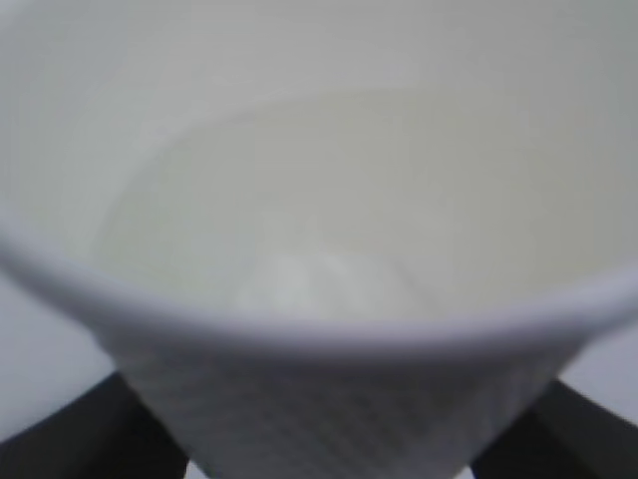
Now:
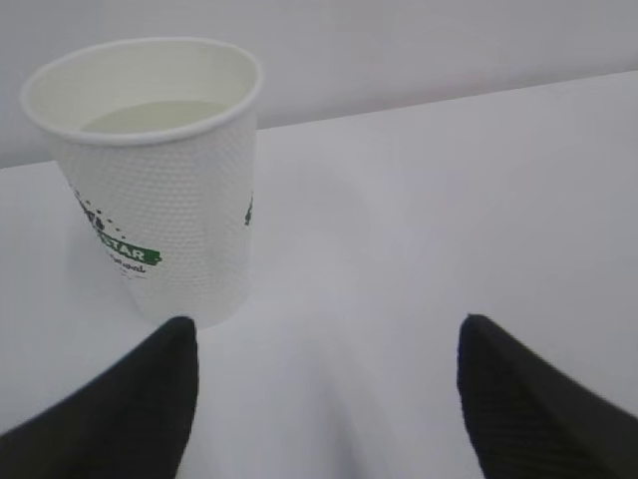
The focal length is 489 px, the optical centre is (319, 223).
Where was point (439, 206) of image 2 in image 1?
out of view
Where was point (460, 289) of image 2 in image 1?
out of view
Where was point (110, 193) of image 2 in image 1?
out of view
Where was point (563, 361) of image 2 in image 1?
out of view
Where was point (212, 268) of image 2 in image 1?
out of view
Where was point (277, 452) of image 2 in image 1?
out of view
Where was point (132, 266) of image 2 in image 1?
out of view
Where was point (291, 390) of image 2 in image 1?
out of view
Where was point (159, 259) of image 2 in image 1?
out of view
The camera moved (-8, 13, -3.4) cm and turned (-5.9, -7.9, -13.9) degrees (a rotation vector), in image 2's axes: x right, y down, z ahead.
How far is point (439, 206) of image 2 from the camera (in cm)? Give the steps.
Same point in image 1: out of view, so can't triangulate
Depth by eye ≈ 31.7 cm
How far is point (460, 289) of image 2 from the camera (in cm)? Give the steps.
Same point in image 1: out of view, so can't triangulate
Depth by eye ≈ 26.2 cm
